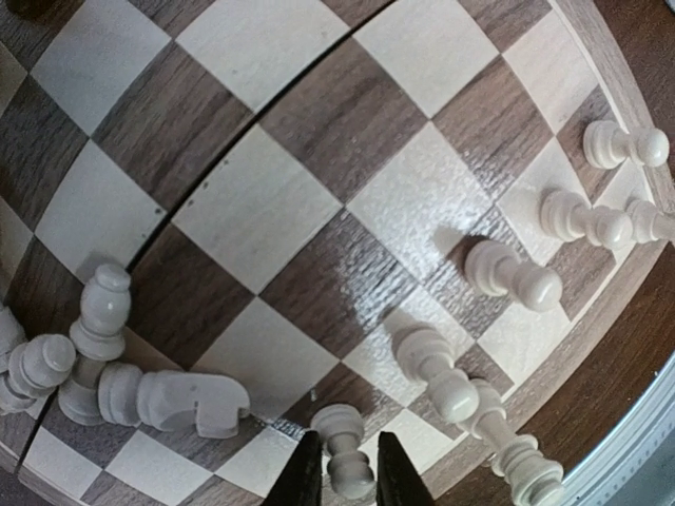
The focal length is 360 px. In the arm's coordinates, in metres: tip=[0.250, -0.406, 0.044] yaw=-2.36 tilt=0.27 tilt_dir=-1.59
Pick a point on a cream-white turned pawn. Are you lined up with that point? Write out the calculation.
Cream-white turned pawn: pixel (496, 271)
Going straight down, the gripper lands at: (351, 447)
Error right in the picture ≈ 0.037 m
Error up in the picture ≈ 0.051 m
Picture right, in the arm's axes = (cos(yaw), sin(yaw)) = (cos(-2.36), sin(-2.36)) = (-0.710, -0.704)
Picture up, in the arm's axes = (-sin(yaw), cos(yaw)) = (0.704, -0.710)
Move = error right × picture right + error up × picture up = 0.037 × (-0.710, -0.704) + 0.051 × (0.704, -0.710) = (0.010, -0.062) m
New position = tip + move = (0.250, -0.406) + (0.010, -0.062) = (0.260, -0.468) m
Length of the move = √(0.010² + (-0.062)²) = 0.063 m
Lined up (within 0.02 m)? 0.063 ≥ 0.02, so no
